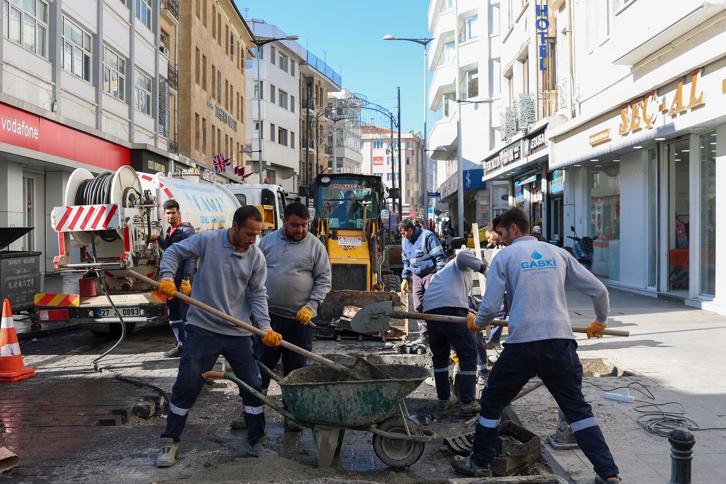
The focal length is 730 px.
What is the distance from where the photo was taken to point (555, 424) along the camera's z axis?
20.4 ft

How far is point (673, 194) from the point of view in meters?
15.8

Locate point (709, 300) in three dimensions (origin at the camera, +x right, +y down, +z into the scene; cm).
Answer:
(656, 110, 1369)

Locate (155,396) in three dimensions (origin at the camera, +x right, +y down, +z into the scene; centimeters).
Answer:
(-210, 157, 742)

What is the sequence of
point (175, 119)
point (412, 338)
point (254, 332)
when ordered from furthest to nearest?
point (175, 119) → point (412, 338) → point (254, 332)

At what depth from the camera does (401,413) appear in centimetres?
530

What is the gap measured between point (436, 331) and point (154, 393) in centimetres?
312

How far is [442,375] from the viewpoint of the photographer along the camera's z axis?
6.96 meters

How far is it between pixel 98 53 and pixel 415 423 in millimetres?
22148

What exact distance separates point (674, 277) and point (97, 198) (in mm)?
11704

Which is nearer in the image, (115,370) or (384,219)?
(115,370)

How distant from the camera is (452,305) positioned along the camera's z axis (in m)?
7.01

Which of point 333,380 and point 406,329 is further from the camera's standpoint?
point 406,329

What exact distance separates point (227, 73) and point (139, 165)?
18297 millimetres

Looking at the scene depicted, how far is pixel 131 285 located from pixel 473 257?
20.6 ft

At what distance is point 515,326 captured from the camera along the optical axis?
4.71 meters

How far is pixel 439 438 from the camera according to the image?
6.12 meters

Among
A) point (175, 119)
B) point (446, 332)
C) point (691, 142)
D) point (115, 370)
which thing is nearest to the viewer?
point (446, 332)

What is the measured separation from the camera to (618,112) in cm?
1739

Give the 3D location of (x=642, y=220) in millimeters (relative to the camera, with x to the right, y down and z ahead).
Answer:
(6556, -512, 17009)

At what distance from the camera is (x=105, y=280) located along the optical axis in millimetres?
10932

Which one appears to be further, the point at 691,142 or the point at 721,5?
the point at 691,142

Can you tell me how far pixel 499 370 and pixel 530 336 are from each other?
34 cm
